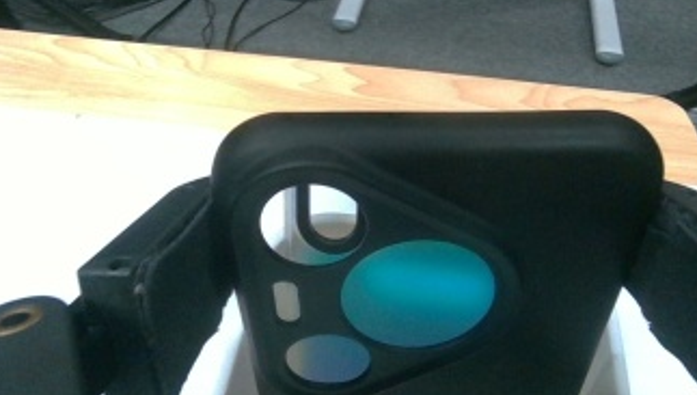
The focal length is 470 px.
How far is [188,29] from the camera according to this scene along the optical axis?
138.5cm

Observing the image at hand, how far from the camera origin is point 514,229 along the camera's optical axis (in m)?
0.08

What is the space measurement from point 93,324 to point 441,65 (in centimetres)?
128.2

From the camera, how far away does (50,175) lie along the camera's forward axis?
0.906 feet

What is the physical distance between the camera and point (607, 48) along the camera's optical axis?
3.973 feet

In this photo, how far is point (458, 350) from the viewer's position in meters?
0.09

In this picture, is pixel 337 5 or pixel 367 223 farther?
pixel 337 5

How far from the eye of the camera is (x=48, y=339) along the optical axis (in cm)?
6.1

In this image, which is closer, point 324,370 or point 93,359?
point 93,359

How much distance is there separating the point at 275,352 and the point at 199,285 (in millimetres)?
24

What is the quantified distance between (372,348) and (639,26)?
63.03 inches

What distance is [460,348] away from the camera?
9.4 cm

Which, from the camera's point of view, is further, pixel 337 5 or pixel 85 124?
pixel 337 5

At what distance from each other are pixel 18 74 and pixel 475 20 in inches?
49.74

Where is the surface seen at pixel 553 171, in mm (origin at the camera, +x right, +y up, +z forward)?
(34, 4, 75)

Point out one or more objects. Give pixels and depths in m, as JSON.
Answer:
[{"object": "black phone case", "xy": [441, 184], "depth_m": 0.077}]

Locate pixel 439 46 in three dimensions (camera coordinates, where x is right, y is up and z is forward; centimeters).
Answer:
(25.9, 43.1, 130.2)

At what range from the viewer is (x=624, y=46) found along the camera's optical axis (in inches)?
50.38
